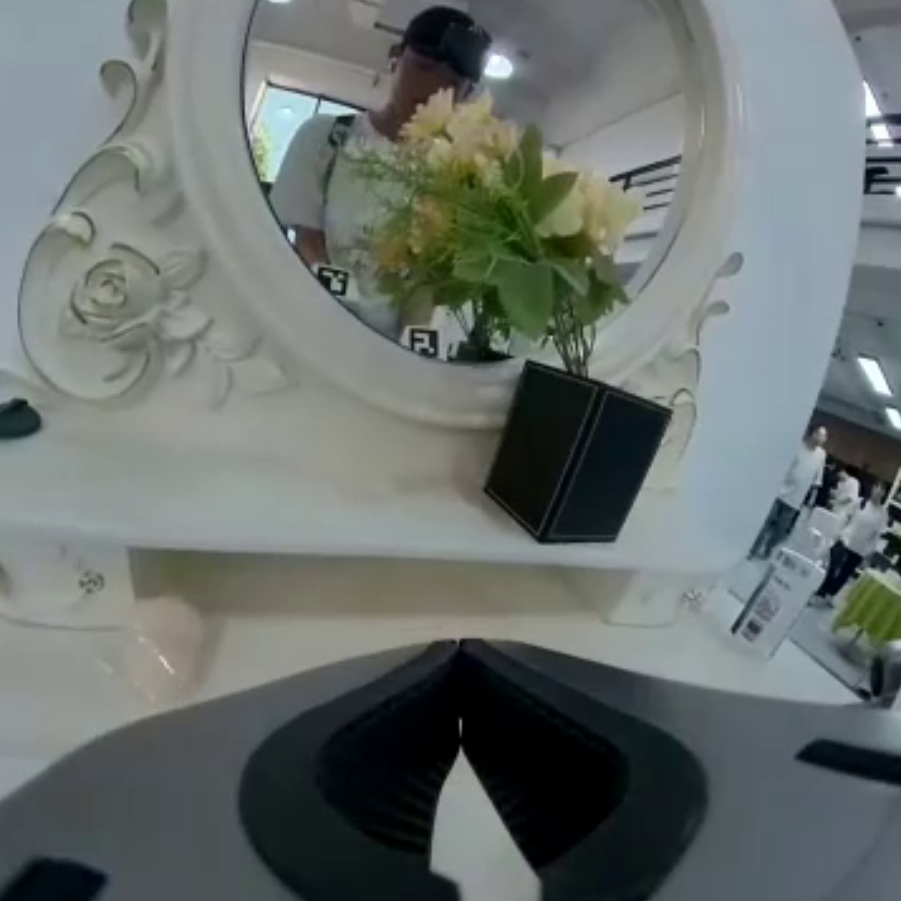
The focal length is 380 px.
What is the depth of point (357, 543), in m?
0.206
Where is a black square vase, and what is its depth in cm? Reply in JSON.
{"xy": [579, 442], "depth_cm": 24.1}
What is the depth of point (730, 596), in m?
0.445
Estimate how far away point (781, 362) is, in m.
0.523
